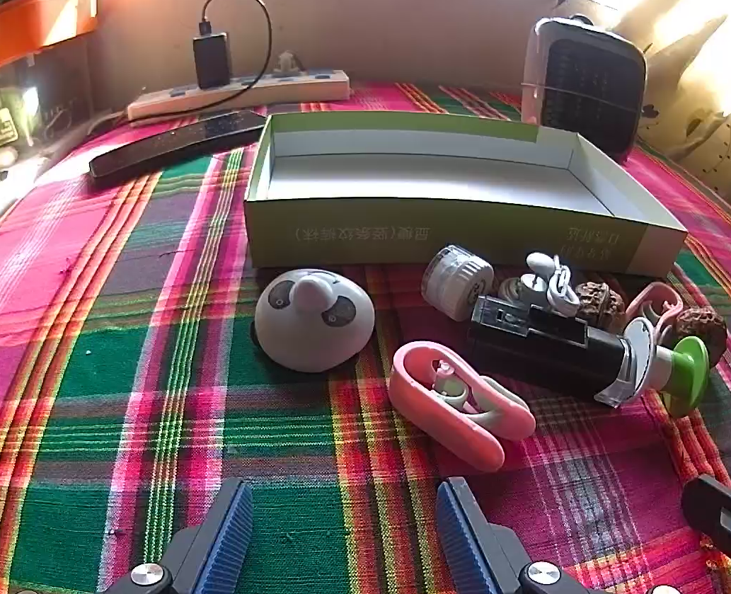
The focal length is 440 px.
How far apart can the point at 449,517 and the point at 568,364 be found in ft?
0.247

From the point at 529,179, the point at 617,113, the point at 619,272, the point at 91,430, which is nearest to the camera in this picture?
the point at 91,430

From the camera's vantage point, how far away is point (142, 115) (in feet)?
1.390

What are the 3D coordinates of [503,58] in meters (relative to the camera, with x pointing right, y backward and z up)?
(0.206, -0.566, 0.368)

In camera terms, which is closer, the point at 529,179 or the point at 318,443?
the point at 318,443

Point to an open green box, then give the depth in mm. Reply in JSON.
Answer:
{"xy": [450, 230], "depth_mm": 193}

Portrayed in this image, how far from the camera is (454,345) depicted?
0.167m

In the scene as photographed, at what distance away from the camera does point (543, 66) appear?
32.5cm

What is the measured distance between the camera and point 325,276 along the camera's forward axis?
163 millimetres

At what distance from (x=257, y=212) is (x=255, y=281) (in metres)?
0.033

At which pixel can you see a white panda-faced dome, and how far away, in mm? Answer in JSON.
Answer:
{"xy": [313, 318], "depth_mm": 151}

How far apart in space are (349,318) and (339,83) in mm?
389

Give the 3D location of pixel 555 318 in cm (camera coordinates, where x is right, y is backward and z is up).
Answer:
(7.0, -15.0, -0.6)

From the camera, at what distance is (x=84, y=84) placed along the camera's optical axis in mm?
491

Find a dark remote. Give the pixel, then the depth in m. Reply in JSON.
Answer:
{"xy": [177, 141], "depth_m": 0.325}

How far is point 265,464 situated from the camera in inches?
4.89

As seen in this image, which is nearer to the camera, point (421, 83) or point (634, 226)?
point (634, 226)

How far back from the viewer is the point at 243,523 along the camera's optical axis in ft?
0.331

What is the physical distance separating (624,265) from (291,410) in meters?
0.192

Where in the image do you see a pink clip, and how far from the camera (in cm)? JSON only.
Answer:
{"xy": [450, 403], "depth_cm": 13.0}

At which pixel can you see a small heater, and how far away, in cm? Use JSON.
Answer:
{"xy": [584, 85], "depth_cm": 32.2}

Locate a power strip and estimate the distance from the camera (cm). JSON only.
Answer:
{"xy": [296, 88], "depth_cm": 44.5}

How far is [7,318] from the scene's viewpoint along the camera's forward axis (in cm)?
17.5
